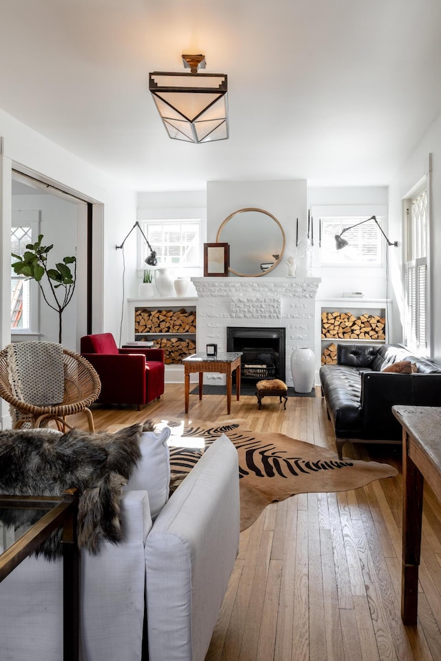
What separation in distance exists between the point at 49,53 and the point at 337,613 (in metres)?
3.74

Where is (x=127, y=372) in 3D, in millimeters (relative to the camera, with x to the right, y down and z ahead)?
(-1011, 451, 5707)

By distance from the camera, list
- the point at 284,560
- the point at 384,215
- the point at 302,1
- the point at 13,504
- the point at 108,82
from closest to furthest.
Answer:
the point at 13,504
the point at 284,560
the point at 302,1
the point at 108,82
the point at 384,215

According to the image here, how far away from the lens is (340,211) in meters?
7.84

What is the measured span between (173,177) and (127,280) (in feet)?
5.45

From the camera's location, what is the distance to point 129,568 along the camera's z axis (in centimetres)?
128

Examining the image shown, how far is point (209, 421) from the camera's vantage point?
202 inches

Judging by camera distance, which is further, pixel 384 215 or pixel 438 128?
pixel 384 215

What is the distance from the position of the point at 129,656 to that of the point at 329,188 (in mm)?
7426

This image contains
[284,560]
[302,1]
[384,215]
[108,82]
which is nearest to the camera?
[284,560]

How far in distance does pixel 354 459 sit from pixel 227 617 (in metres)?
2.17

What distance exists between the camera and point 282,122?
5020 mm

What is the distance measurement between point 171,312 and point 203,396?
6.35 ft

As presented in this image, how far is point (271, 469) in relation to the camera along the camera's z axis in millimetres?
3598

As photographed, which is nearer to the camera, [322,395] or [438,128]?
[438,128]

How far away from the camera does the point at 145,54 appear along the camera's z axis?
361cm

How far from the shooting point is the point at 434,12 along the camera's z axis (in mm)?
3041

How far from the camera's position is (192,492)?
1.54m

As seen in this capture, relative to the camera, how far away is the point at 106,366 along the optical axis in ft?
18.7

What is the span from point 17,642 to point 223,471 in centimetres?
76

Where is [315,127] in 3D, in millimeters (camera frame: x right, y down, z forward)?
(921, -1972, 5125)

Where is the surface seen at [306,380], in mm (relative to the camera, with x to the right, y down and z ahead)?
(1100, 635, 6707)

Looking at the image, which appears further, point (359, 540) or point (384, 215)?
point (384, 215)
